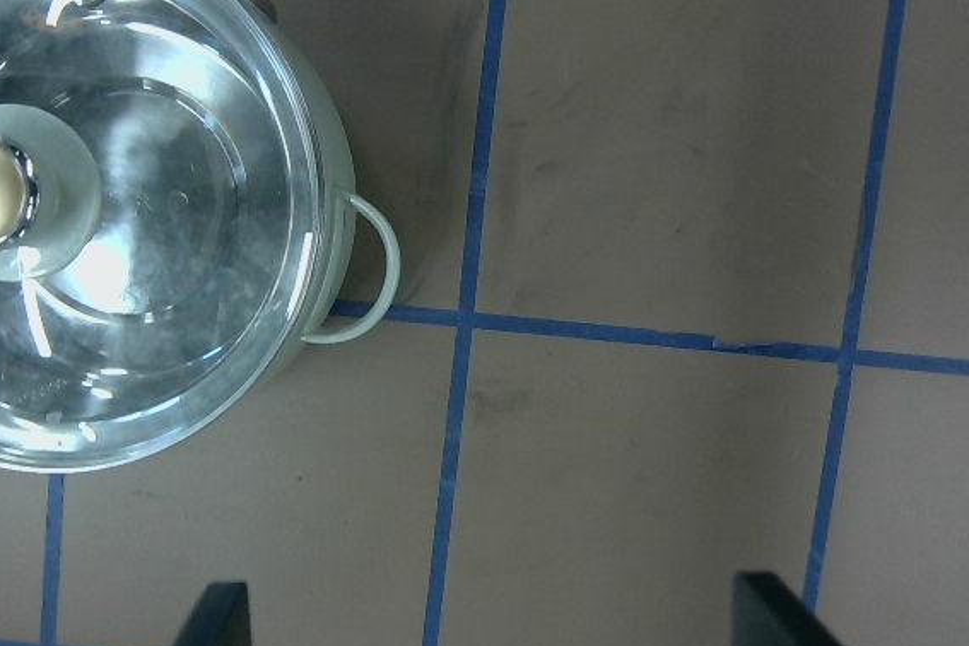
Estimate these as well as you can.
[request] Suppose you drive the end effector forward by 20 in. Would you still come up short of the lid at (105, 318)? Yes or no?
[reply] no
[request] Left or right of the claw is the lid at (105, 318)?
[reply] left
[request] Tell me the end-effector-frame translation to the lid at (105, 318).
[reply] 6.7 in to the left, 1.1 in up, 9.1 in forward
